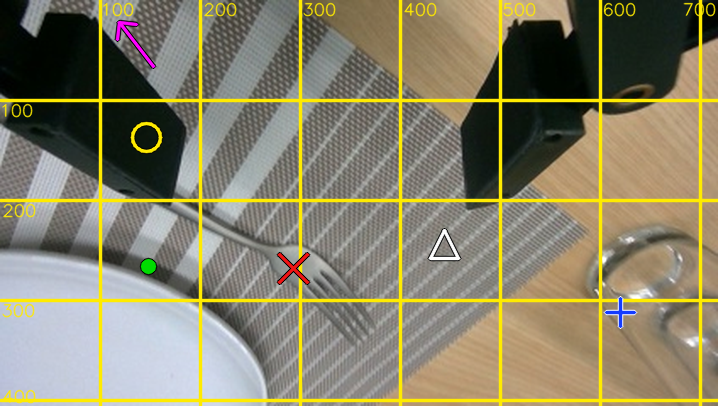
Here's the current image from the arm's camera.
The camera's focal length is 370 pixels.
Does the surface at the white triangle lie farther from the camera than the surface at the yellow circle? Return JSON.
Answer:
{"answer": true}
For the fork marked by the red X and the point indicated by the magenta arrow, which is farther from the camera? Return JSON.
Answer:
{"answer": "fork marked by the red X"}
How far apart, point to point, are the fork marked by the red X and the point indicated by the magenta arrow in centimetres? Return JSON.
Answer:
{"answer_cm": 12.2}
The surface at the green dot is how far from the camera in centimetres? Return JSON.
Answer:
{"answer_cm": 18.2}
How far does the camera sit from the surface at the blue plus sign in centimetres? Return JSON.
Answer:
{"answer_cm": 18.2}
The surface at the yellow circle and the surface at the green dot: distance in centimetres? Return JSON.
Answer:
{"answer_cm": 12.1}
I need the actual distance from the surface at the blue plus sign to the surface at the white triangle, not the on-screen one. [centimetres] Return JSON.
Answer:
{"answer_cm": 9.3}
